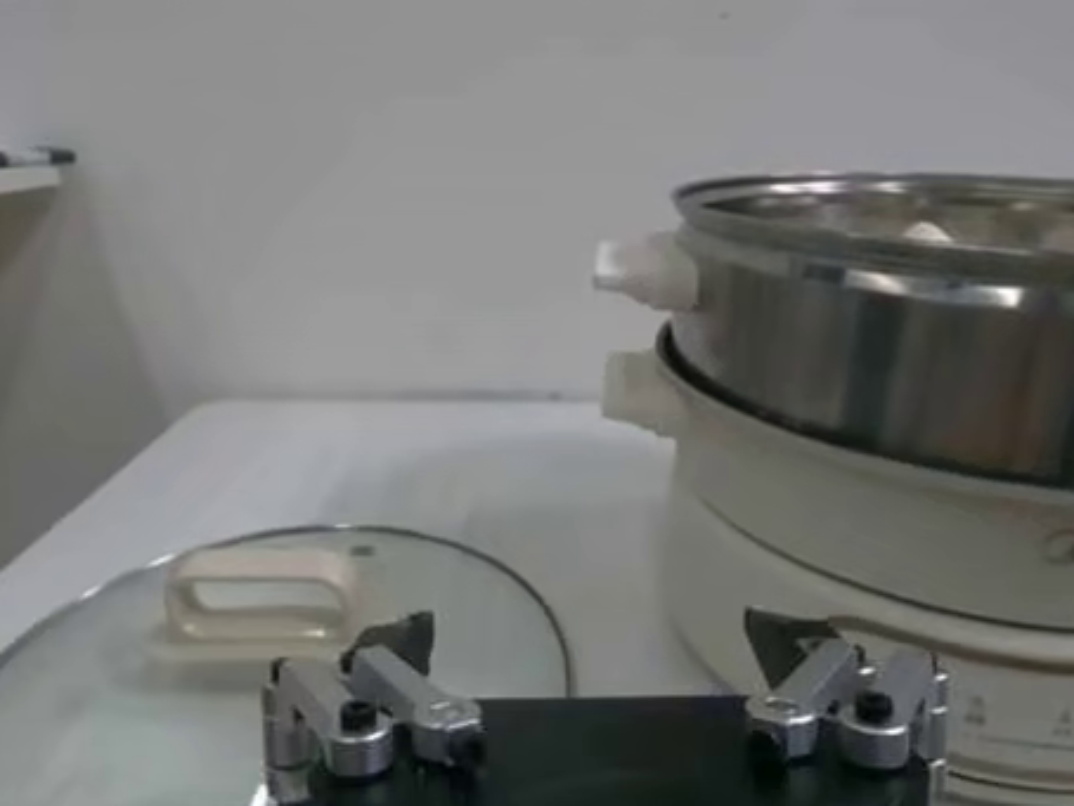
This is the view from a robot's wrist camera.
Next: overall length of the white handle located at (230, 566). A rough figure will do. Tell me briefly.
Somewhere around 0.09 m.
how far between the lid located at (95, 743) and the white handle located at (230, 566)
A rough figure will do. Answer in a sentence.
It comes to 0.10 m.
